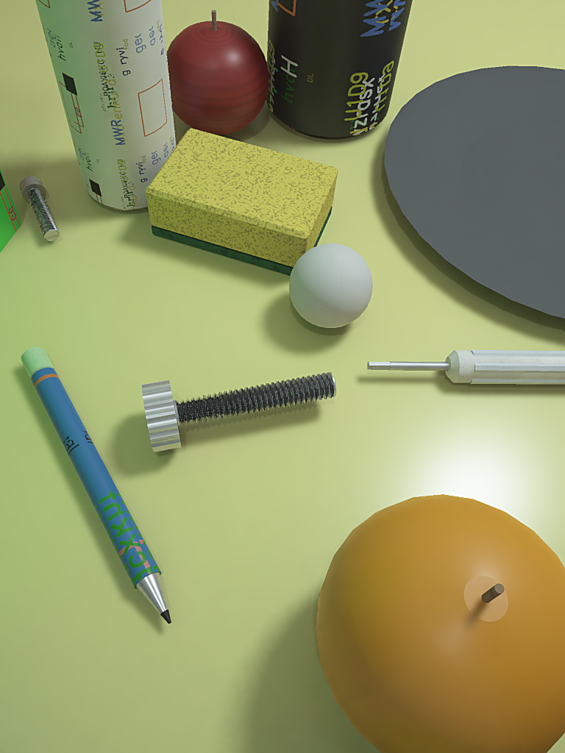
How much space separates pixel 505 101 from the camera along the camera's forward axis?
404mm

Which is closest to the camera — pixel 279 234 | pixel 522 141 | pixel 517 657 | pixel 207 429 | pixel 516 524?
pixel 517 657

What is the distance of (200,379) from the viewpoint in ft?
0.943

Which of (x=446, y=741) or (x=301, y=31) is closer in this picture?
(x=446, y=741)

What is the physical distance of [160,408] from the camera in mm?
247

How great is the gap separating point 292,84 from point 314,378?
0.194 m

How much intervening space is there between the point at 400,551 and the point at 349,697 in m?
0.044

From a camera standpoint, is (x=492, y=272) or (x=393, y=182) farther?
(x=393, y=182)

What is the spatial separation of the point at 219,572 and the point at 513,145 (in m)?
0.315

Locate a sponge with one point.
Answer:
[241, 201]

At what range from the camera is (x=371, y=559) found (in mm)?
181

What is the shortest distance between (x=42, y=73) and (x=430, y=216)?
0.898 feet

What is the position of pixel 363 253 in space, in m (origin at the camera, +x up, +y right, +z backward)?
(0.067, 0.044, -0.337)

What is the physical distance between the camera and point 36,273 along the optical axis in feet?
1.037

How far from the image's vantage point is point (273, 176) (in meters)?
0.319

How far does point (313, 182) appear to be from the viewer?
0.318 metres

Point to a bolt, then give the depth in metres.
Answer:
[39,206], 0.328 metres

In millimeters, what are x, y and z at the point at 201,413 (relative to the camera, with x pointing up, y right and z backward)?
(-15, -34, -259)

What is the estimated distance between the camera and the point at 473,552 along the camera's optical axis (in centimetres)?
17.3
